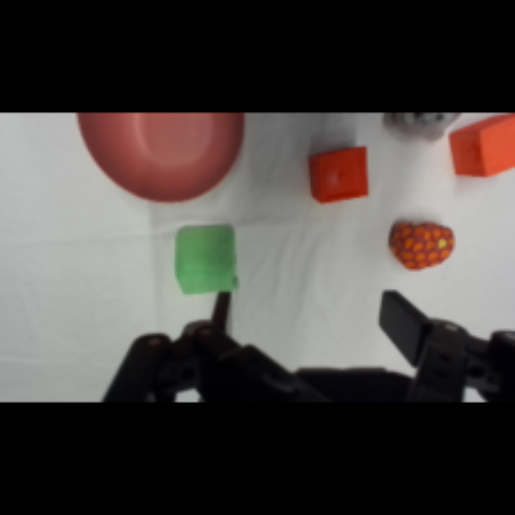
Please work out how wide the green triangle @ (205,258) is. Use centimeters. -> Looks like 7.7 cm.
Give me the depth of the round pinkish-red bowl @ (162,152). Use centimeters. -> That's 35.5 cm.
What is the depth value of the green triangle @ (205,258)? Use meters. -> It's about 0.361 m away.
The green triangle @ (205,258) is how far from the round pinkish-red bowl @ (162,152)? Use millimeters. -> It comes to 146 mm.
